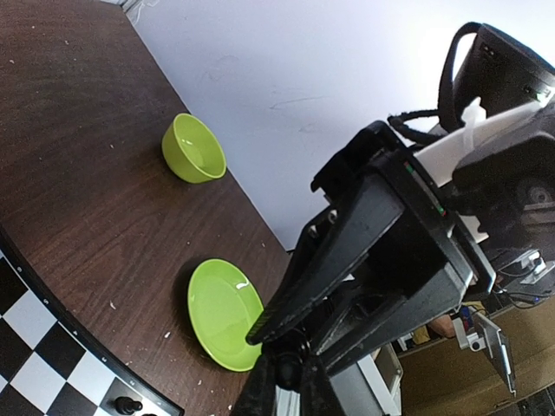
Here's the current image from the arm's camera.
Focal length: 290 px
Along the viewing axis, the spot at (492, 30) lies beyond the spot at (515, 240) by four centimetres.
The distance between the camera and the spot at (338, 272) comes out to ten centimetres.
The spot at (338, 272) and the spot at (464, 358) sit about three hundred nine centimetres from each other.
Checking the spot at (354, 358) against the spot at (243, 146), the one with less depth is the spot at (354, 358).
